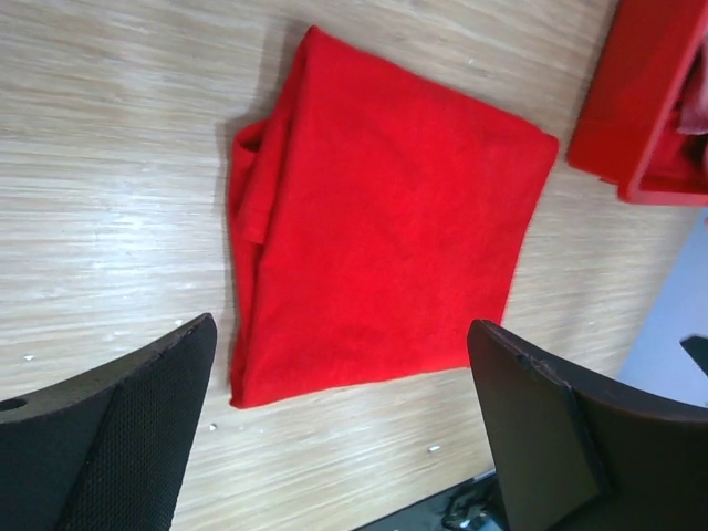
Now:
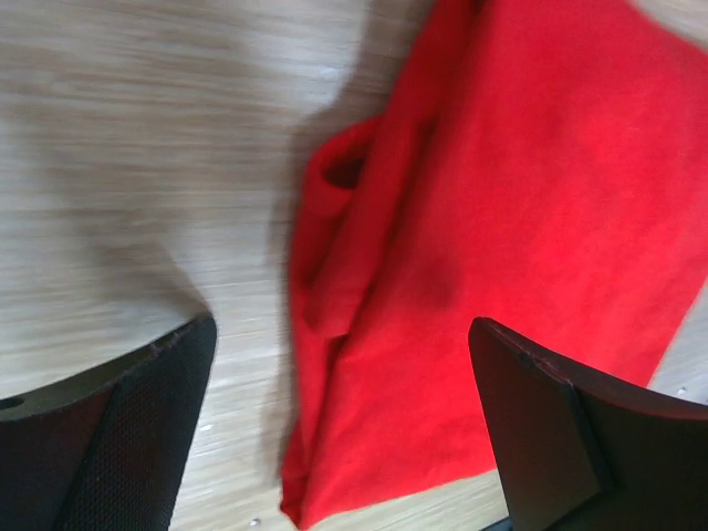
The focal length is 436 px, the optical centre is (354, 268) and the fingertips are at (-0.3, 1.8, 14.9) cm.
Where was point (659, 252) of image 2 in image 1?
[472, 215]
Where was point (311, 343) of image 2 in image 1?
[242, 252]
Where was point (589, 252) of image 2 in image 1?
[413, 205]
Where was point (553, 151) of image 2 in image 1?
[362, 136]
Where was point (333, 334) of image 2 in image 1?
[254, 240]
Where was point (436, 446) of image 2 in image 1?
[336, 346]
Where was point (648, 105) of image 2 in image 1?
[420, 115]
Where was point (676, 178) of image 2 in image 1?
[456, 161]
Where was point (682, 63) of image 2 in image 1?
[432, 94]
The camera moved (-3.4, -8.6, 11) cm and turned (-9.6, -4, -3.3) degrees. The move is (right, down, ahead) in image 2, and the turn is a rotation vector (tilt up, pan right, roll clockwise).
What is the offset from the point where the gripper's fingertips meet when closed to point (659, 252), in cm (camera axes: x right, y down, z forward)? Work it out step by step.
In image 1: (472, 215)
Lens distortion: small
Corrected for the turn = (472, 215) rotated by (9.6, 4, 3.3) degrees = (515, 145)
Shift in x = 515 - 659 = -144 px
Pixels from centre = 515 - 354 = 161 px
Depth = (focal length * move right - pixels from centre * move ahead) / shift = (436 * (-3.4) - 161 * 11) / (-144) = (-1482.4 - 1771) / (-144) = -3253.4 / (-144) = 22.6 cm
Right of the camera ~ 16.0 cm
Down from the camera ~ -0.8 cm
From the fingertips = (right, down, depth) - fingertips = (16.0, -0.8, 22.6) - (-0.3, 1.8, 14.9) = (16.3, -2.6, 7.7) cm
Between the fingers? no
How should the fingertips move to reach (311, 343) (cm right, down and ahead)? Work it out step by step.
In image 1: (242, 252)
Lens distortion: small
Corrected for the turn = (242, 252) rotated by (9.6, 4, 3.3) degrees = (275, 173)
Shift in y = 173 - 343 = -170 px
Pixels from centre = 173 - 268 = -95 px
Depth = (focal length * move down - pixels from centre * move ahead) / shift = (436 * (-8.6) - (-95) * 11) / (-170) = (-3749.6 - (-1045)) / (-170) = -2704.6 / (-170) = 15.9 cm
Right of the camera = (x - centre x) * depth / focal length = (311 - 354) * 15.9 / 436 = -1.6 cm
Down from the camera = (y - centre y) * depth / focal length = (343 - 268) * 15.9 / 436 = 2.7 cm
From the fingertips = (right, down, depth) - fingertips = (-1.6, 2.7, 15.9) - (-0.3, 1.8, 14.9) = (-1.3, 0.9, 1.0) cm
Between the fingers? maybe
